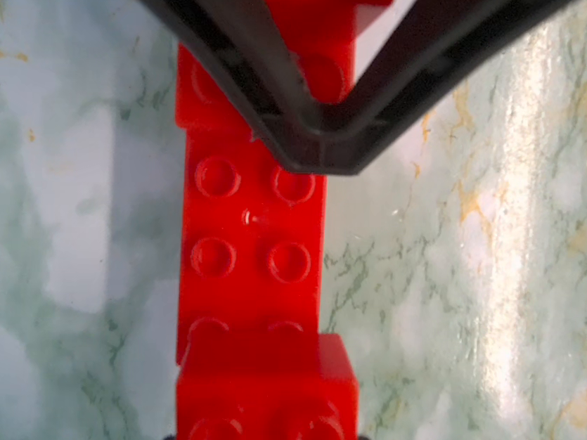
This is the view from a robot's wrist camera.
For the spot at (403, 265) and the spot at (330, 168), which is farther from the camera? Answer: the spot at (403, 265)
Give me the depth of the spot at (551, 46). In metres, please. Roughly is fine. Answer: 0.14 m
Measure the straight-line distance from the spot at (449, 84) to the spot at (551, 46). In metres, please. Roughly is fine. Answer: 0.10 m
